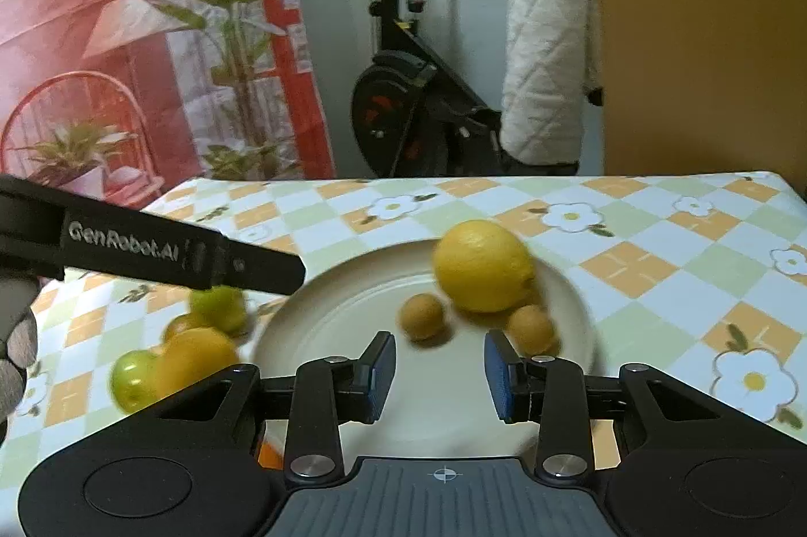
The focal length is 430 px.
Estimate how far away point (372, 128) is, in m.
1.436
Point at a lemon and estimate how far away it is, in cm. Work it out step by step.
Location: (483, 267)
Endpoints: (452, 299), (514, 236)
Span in pixels = √((514 - 452)² + (299 - 236)²) = 88 px
True span ≈ 5.2 cm
Distance from the camera = focal length × true span / span in pixels = 430 × 5.2 / 88 = 25.4 cm
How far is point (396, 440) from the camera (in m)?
0.194
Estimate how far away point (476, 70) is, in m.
1.388
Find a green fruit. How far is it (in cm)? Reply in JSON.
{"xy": [221, 306], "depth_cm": 27.1}
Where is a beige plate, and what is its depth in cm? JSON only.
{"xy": [438, 412], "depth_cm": 20.7}
